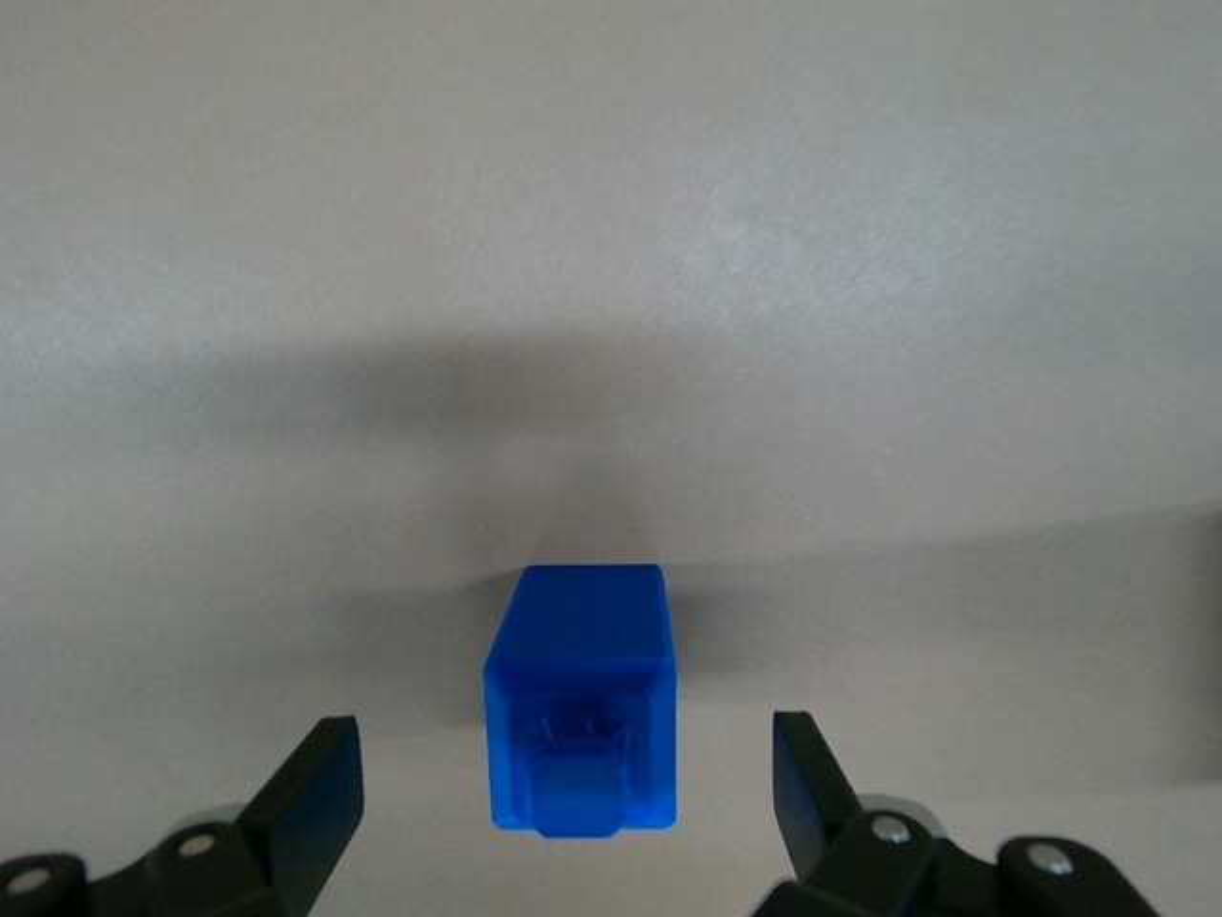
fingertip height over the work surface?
approx. 9.0 cm
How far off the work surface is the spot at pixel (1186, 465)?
approx. 0.0 cm
